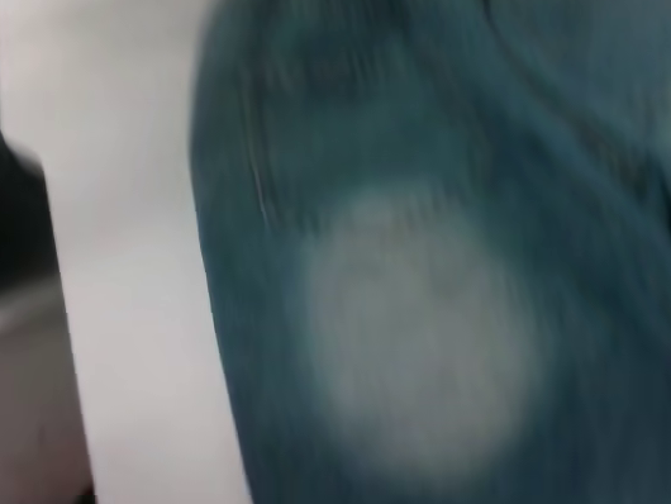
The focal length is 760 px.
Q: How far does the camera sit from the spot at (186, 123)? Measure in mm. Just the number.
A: 472
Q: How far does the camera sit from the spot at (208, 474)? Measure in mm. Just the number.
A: 314
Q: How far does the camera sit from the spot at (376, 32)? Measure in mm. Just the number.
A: 480
